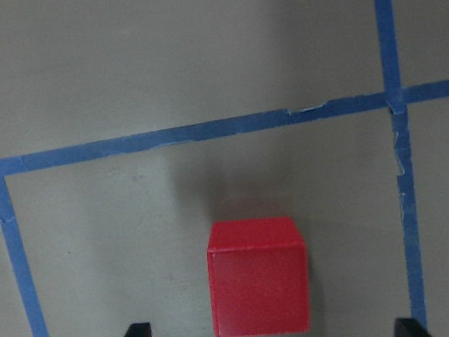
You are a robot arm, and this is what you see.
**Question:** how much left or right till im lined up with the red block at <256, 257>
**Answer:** left 0.005 metres

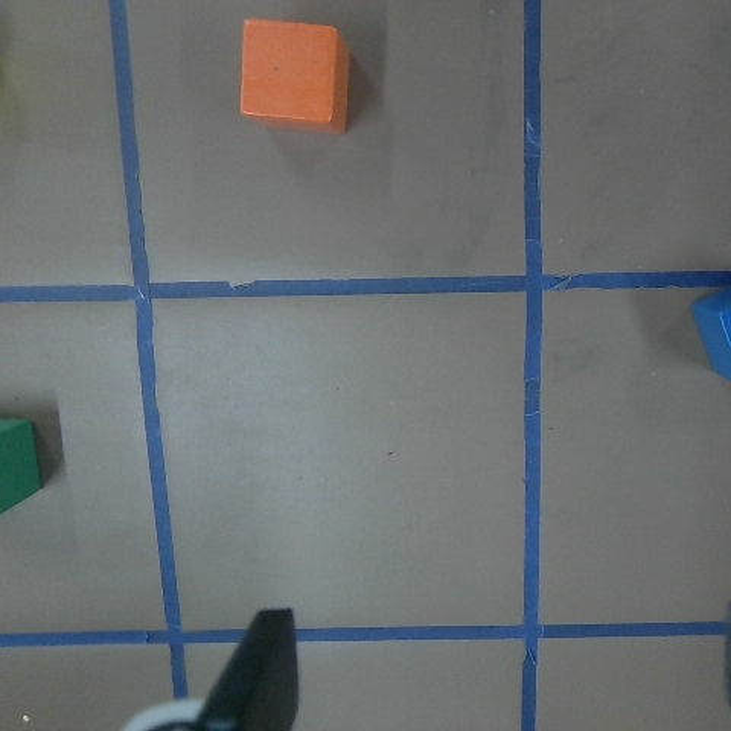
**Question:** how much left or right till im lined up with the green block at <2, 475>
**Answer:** left 0.286 metres

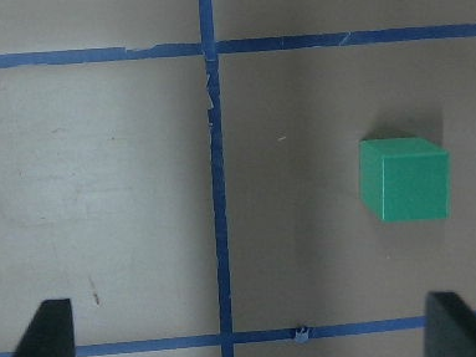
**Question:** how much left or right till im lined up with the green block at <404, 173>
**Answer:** right 0.132 metres

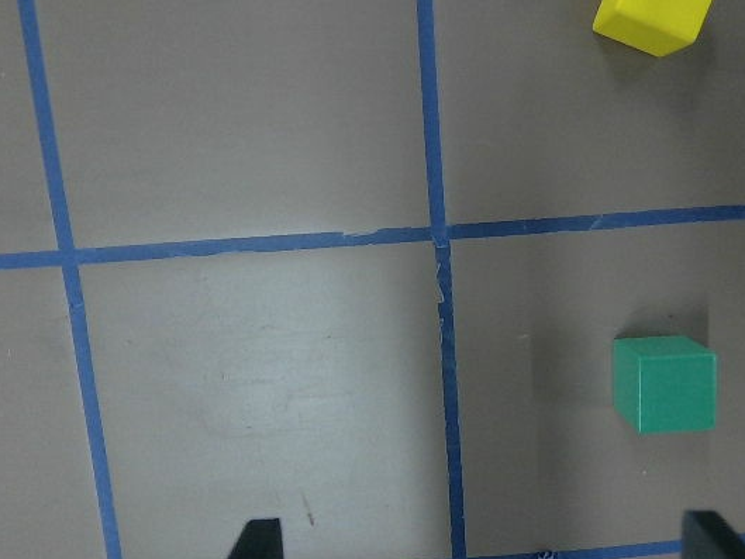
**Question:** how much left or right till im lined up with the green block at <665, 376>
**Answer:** right 0.134 metres

